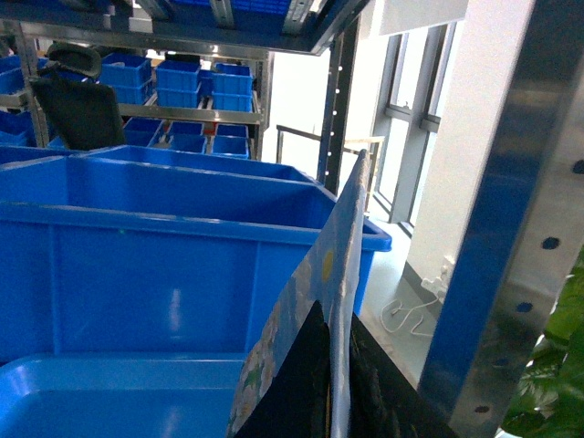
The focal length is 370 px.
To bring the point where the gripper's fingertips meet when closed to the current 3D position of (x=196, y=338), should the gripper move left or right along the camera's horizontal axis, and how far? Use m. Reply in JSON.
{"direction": "left", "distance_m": 0.123}

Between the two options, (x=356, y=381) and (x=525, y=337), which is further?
(x=525, y=337)

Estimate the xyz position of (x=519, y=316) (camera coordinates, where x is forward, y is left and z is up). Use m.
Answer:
(0.274, -0.165, -0.067)

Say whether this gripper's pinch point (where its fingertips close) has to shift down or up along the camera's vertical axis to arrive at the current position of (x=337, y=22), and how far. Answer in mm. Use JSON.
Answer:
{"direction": "up", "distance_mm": 431}

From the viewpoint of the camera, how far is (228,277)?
15.20 inches

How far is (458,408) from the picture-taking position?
31.4 cm

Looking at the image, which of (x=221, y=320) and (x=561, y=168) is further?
(x=221, y=320)

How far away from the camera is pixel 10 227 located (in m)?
0.329

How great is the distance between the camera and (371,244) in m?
0.390

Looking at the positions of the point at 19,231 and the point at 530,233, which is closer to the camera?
the point at 530,233

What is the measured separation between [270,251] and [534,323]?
240mm

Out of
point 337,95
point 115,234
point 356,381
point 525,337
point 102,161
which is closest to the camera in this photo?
point 356,381

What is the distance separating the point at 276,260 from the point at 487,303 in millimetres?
203

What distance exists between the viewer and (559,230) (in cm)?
24.6

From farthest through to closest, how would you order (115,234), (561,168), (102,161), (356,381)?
(102,161), (115,234), (561,168), (356,381)

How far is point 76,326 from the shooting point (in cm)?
37.3

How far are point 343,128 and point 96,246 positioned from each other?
0.659 m

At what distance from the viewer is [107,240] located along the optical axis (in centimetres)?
34.9

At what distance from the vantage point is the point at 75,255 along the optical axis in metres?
0.348

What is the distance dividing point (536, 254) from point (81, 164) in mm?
687

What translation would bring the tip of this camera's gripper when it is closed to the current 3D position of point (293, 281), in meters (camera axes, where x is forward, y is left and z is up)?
(0.045, 0.012, 0.001)

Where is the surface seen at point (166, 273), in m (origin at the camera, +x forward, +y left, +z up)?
(0.372, 0.136, -0.047)

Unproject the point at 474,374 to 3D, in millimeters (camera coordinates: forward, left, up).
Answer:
(299, -143, -121)

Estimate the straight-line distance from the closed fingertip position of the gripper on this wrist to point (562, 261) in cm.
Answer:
23.1

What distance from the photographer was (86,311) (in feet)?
1.213

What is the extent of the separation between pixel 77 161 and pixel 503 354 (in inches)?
27.16

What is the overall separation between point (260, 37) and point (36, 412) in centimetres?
84.2
